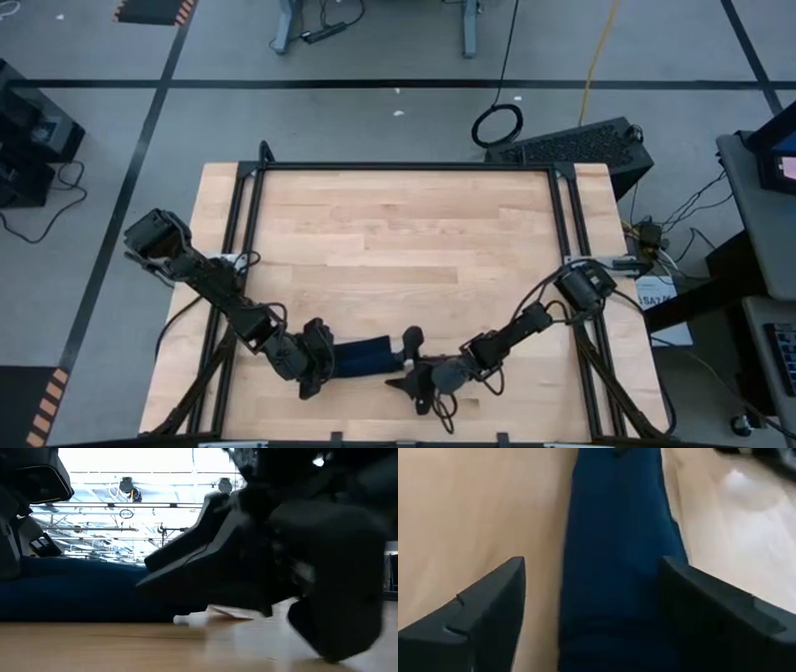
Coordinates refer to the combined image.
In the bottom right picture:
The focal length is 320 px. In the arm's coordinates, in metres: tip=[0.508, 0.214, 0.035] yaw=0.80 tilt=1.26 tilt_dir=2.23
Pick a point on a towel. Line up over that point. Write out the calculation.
Towel: at (619, 552)
Going straight down, the gripper lands at: (549, 622)
Gap right in the picture ≈ 0.016 m
Gap up in the picture ≈ 0.017 m
Picture right, in the arm's axes = (cos(yaw), sin(yaw)) = (cos(0.80), sin(0.80)) = (0.697, 0.717)
Picture up, in the arm's axes = (-sin(yaw), cos(yaw)) = (-0.717, 0.697)
Move = gap right · picture right + gap up · picture up = 0.016 · (0.697, 0.717) + 0.017 · (-0.717, 0.697) = (-0.001, 0.023) m
Target = tip + move = (0.508, 0.214) + (-0.001, 0.023) = (0.507, 0.237) m
Length of the move = √((-0.001)² + 0.023²) = 0.023 m
Lined up already (within 0.02 m)? 0.023 ≥ 0.02, so no
